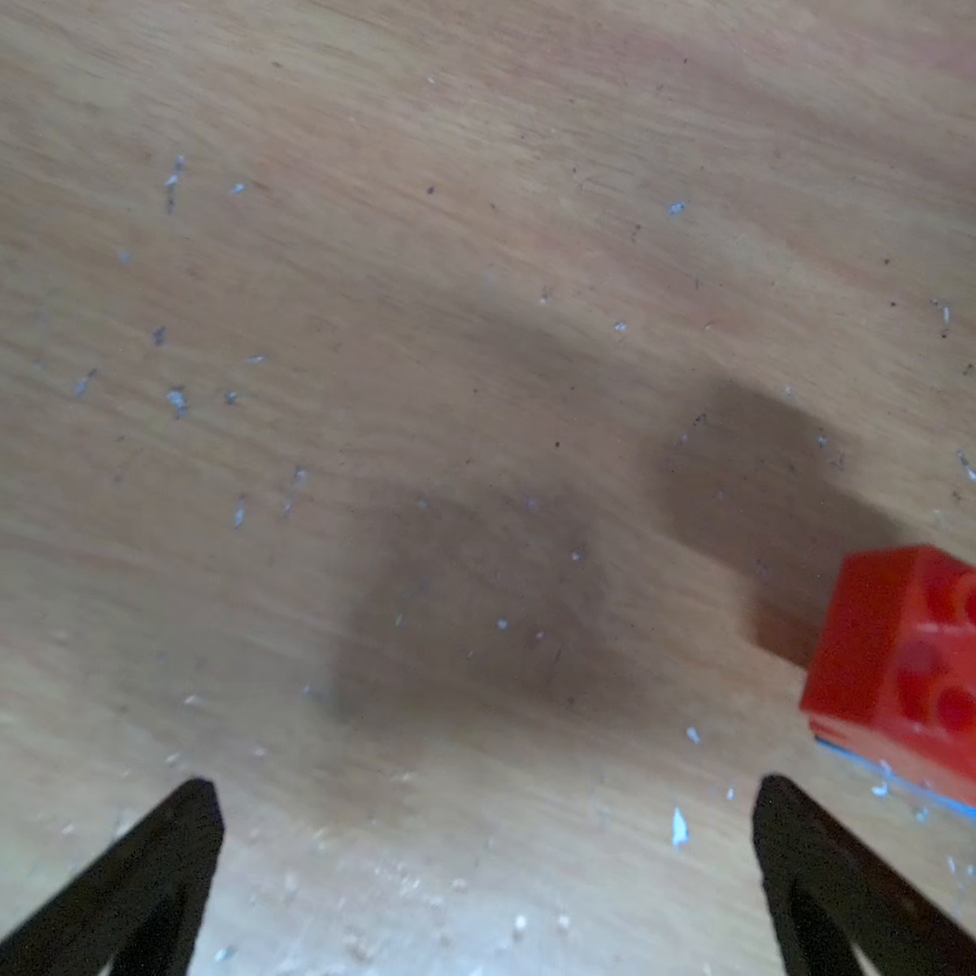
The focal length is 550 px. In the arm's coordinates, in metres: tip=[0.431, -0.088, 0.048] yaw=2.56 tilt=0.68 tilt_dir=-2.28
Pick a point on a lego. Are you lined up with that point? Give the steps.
Lego: pixel (952, 673)
Where the gripper would land if lowered straight down: (454, 747)
Offset right in the picture: about 0.088 m
Offset up in the picture: about 0.019 m
Picture right, in the arm's axes = (cos(yaw), sin(yaw)) = (cos(2.56), sin(2.56)) = (-0.836, 0.549)
Picture up, in the arm's axes = (-sin(yaw), cos(yaw)) = (-0.549, -0.836)
Move = offset right * picture right + offset up * picture up = 0.088 * (-0.836, 0.549) + 0.019 * (-0.549, -0.836) = (-0.084, 0.032) m
Goal = tip + move = (0.431, -0.088) + (-0.084, 0.032) = (0.347, -0.056) m
Distance to move = sqrt((-0.084)^2 + 0.032^2) = 0.090 m
Lined up (within 0.02 m)? 0.090 >= 0.02, so no
